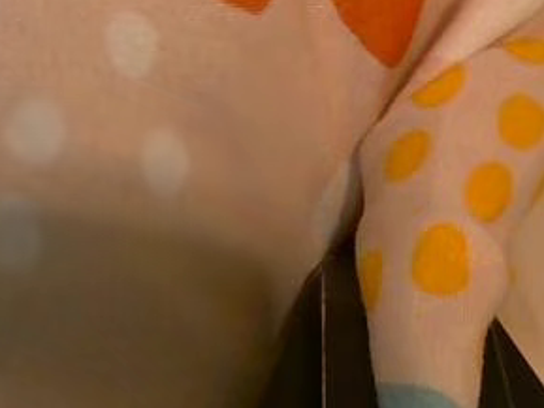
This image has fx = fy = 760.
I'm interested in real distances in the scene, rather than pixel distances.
Find the distance between the spot at (38, 345) and the spot at (208, 68). Around 3.3 cm.
Tell me how far it is between the spot at (317, 313) and the spot at (221, 66). Around 2.7 cm.
Estimate the distance from the camera to the spot at (221, 66). Around 8.1 cm.
what is distance of the spot at (119, 271) to the camera Around 8.0 cm.
